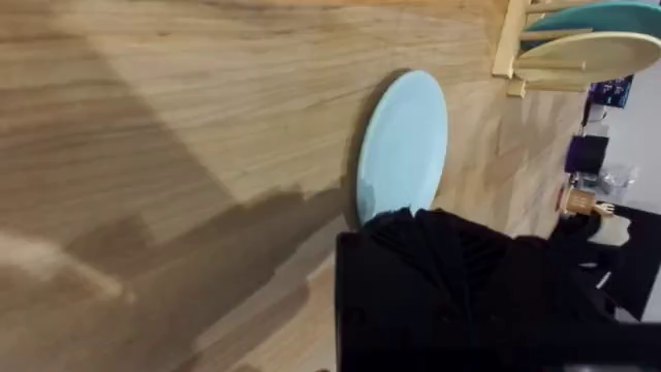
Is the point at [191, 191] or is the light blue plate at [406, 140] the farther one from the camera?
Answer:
the light blue plate at [406, 140]
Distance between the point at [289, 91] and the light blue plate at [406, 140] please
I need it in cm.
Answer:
~10.8 centimetres
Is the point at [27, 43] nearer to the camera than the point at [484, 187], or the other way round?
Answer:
the point at [27, 43]
